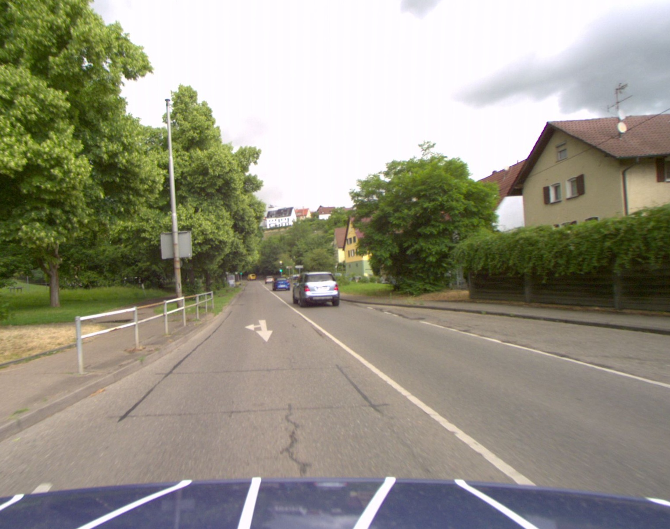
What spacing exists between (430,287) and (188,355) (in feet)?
47.1

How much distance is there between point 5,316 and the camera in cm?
940

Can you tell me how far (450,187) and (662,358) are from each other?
1121 centimetres

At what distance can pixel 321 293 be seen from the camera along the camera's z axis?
59.5 feet

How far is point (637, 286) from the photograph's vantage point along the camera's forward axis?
11.7m

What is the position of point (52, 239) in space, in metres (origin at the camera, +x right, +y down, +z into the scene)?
(-6.45, -0.58, 7.97)

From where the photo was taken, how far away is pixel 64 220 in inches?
330

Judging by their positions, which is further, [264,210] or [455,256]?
[264,210]

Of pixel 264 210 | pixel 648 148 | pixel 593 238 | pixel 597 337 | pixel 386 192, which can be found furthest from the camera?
pixel 264 210

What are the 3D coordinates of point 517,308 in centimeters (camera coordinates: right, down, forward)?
(588, 151, 1483)

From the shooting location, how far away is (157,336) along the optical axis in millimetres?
10152

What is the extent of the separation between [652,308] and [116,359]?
12.6m

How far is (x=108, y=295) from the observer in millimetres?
35892

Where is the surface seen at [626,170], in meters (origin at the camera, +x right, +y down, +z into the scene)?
(14.49, -4.77, 24.14)

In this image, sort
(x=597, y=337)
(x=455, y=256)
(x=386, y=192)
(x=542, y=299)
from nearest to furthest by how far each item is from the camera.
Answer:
(x=597, y=337) → (x=542, y=299) → (x=455, y=256) → (x=386, y=192)

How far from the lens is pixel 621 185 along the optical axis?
2413 centimetres

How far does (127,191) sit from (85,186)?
2.00 meters

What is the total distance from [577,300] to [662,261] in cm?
279

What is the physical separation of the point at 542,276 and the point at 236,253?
2536 cm

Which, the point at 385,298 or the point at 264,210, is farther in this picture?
the point at 264,210

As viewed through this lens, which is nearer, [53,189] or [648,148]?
[53,189]

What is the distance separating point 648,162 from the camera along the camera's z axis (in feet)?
80.0

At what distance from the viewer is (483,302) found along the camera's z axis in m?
17.2
